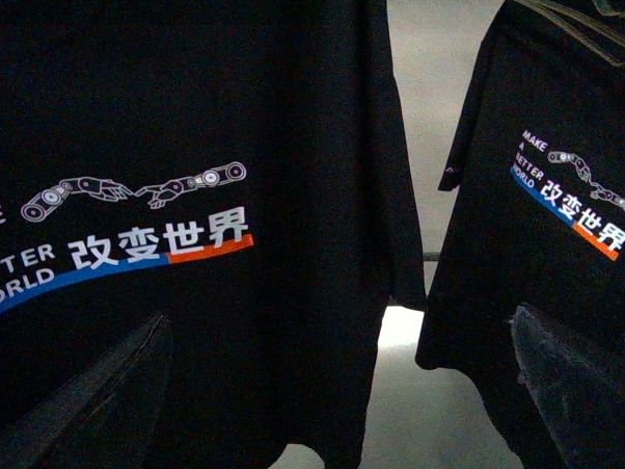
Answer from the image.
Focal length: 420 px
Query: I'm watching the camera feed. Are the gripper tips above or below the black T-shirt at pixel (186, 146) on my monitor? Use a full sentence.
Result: In the 2D image, the gripper tips are below the black T-shirt at pixel (186, 146).
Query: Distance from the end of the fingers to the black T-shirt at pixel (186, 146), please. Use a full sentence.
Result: The distance separating the black T-shirt at pixel (186, 146) from the fingertips is 261 mm.
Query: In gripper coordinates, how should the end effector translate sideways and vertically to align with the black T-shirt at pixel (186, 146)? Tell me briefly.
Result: Shift 98 mm to the left and 41 mm down.
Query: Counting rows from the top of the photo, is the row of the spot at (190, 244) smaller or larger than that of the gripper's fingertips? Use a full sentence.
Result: The row number is smaller for the spot at (190, 244).
